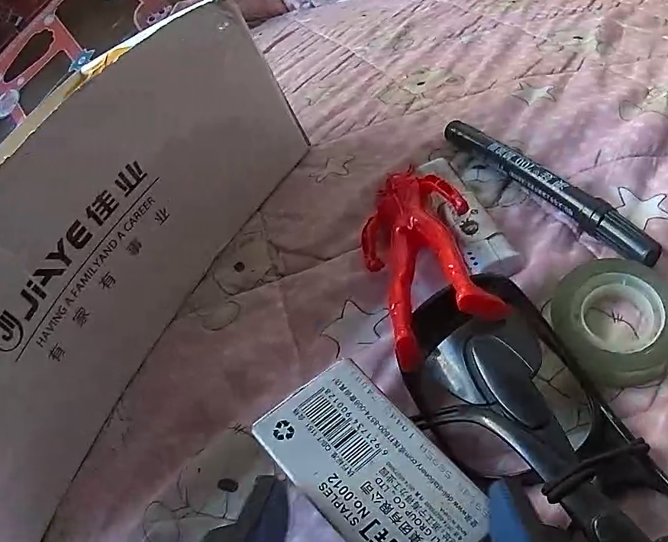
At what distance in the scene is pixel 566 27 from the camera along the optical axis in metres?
0.316

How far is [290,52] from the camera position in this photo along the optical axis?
48.9cm

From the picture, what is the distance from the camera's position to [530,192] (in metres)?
0.199

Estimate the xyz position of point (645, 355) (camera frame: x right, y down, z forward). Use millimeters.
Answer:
(101, 24, 126)

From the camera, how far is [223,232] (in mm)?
262

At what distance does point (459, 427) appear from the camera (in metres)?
0.128

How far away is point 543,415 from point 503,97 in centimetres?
21.7

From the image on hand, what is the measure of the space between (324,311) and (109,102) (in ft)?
0.464

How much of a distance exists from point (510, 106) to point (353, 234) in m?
0.127

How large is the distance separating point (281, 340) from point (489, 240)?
0.096 m

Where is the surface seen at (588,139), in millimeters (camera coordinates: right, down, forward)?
(126, -73, 210)

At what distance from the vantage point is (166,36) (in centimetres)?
20.6

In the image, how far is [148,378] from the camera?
221 millimetres

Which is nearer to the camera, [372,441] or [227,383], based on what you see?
[372,441]

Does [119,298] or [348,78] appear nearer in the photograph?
[119,298]

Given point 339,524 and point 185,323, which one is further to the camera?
point 185,323

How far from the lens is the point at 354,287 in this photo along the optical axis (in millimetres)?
201
